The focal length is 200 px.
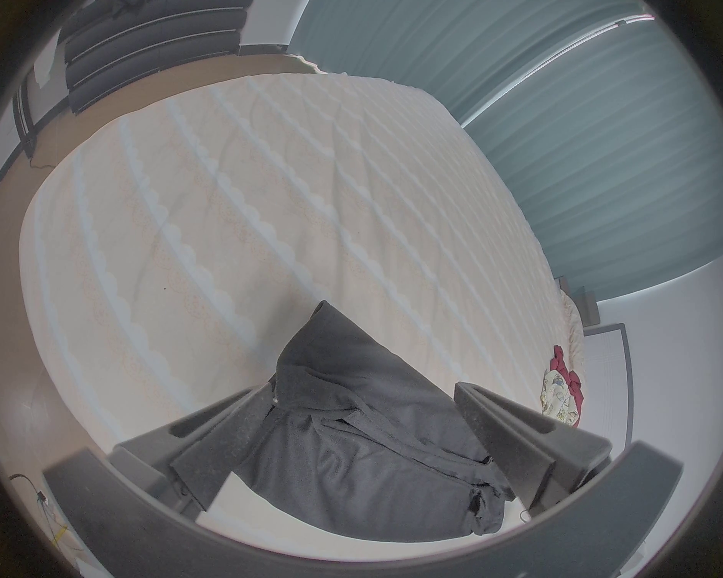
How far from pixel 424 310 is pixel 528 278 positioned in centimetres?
63.1

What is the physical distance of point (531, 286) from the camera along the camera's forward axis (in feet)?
1.966

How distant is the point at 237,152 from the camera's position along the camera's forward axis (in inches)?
7.54

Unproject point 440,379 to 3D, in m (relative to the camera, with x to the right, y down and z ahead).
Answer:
(0.111, 0.127, 0.253)

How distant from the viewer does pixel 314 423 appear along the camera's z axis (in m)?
0.156

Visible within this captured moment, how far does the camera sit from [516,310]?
0.458 meters

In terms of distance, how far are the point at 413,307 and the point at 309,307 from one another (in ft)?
0.455

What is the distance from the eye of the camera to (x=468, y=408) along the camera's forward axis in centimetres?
7.4

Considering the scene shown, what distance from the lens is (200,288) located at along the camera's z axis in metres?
0.144

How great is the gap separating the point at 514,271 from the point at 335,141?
1.947 ft

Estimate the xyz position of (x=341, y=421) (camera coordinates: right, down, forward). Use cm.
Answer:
(-1.9, 12.7, 16.9)

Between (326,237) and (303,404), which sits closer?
(303,404)

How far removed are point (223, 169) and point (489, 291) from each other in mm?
502

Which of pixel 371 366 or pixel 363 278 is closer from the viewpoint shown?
pixel 371 366

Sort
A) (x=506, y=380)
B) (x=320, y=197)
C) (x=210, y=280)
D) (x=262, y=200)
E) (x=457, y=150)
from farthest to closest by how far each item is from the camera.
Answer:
(x=457, y=150) > (x=506, y=380) > (x=320, y=197) > (x=262, y=200) > (x=210, y=280)

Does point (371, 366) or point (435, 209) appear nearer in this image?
point (371, 366)

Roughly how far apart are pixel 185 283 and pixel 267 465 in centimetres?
17.3

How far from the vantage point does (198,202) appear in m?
0.157

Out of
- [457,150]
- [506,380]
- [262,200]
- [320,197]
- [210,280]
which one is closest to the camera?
[210,280]

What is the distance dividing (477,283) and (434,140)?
446 millimetres

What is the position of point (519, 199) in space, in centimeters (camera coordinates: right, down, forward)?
(108.9, -61.6, 107.7)

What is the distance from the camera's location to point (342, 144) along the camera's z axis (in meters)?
0.282

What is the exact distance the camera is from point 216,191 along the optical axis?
170 mm
